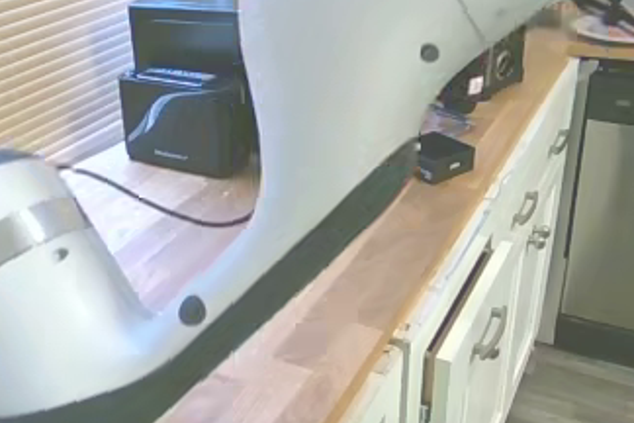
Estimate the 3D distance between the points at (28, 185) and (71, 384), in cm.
10.2
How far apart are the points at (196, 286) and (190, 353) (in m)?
0.03
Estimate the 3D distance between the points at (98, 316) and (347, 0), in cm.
19.2
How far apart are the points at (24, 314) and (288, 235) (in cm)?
13.5
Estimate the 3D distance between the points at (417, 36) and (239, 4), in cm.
7.8
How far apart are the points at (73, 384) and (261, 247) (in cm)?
11.3
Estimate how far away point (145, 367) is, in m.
0.36
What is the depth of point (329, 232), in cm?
33.1
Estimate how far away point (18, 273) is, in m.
0.37
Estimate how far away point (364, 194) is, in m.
0.33
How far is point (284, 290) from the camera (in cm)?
34.2
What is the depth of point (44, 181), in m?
0.40
